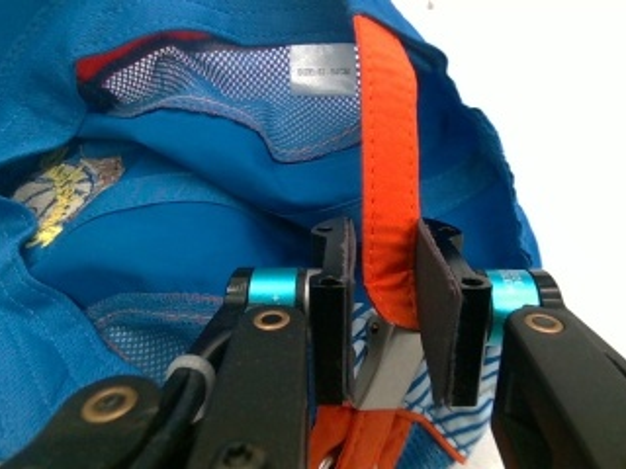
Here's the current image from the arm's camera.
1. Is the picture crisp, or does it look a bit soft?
A bit soft
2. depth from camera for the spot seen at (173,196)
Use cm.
15.3 centimeters
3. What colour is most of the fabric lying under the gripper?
Most of the fabric is bright blue.
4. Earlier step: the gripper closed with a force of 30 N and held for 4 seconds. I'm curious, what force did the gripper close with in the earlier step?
30 N
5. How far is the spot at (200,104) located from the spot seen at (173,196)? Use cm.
3.6 centimeters
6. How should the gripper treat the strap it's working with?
Grip firmly, pull gently
